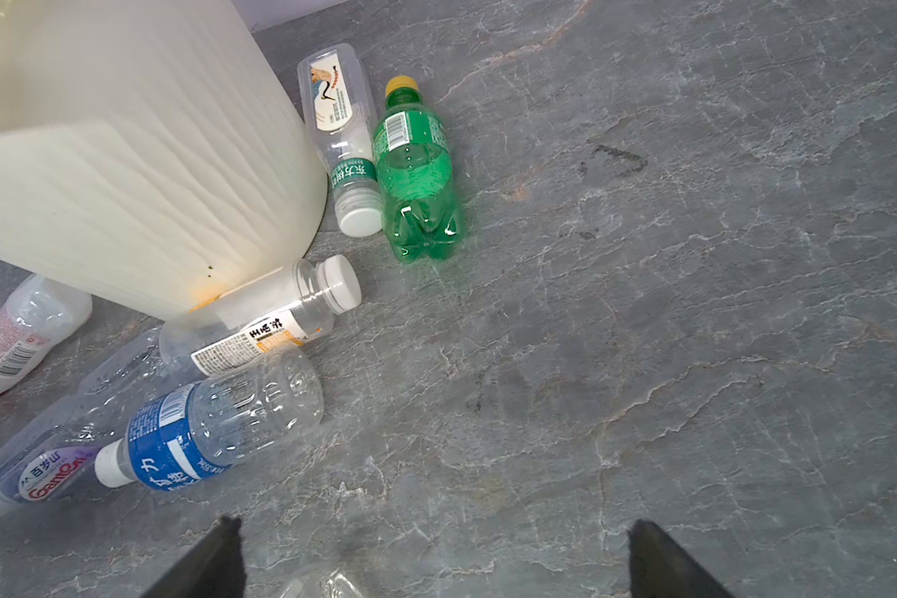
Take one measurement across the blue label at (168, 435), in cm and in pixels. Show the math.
Actual span ≈ 5.7 cm
Edge pixels: (156, 401), (186, 485)
Span in the image = √((186 - 156)² + (485 - 401)²) = 89 px
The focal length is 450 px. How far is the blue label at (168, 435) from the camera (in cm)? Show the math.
Distance from the camera = focal length × actual span / span in the image = 450 × 5.7 / 89 = 28.8 cm
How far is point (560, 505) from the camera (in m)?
0.27
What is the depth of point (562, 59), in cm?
40.6
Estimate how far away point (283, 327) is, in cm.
32.3
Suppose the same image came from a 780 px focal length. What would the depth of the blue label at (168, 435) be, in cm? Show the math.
Distance from the camera = focal length × actual span / span in the image = 780 × 5.7 / 89 = 50.0 cm
